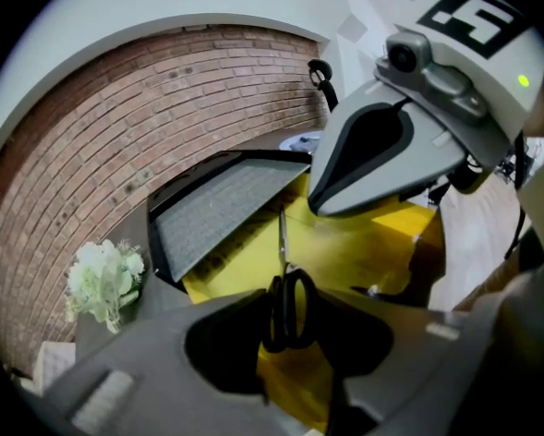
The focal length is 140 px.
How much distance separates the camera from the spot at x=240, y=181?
about 19.3 cm
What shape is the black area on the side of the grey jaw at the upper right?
It is shaped like a teardrop.
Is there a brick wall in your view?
Yes, there is a brick wall in the background.
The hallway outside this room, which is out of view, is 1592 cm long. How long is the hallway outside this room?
The hallway is 1592 cm long.
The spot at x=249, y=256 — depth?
about 16.5 cm
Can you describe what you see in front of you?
I see a pair of dark-handled scissors near my gripper, above a bright yellow surface with a grey, dark-edged panel beside it. Another grey and white robotic gripper reaches in from the right. A brick wall and a bunch of pale flowers are on the left.
